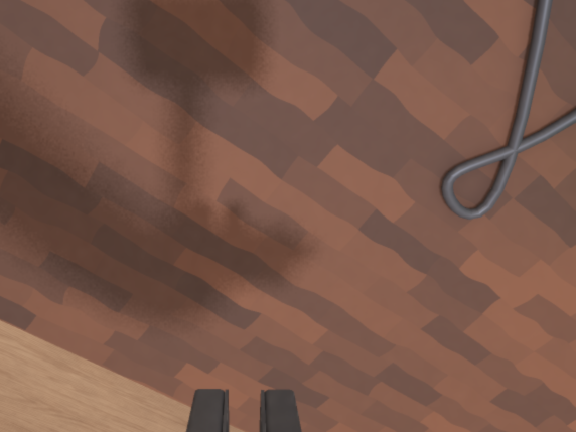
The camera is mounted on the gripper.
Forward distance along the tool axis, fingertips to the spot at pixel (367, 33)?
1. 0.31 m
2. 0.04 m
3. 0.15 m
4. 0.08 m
3
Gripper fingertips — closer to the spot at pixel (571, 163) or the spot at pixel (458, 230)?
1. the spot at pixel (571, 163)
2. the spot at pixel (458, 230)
2
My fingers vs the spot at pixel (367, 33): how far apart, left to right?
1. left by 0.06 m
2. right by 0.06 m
2
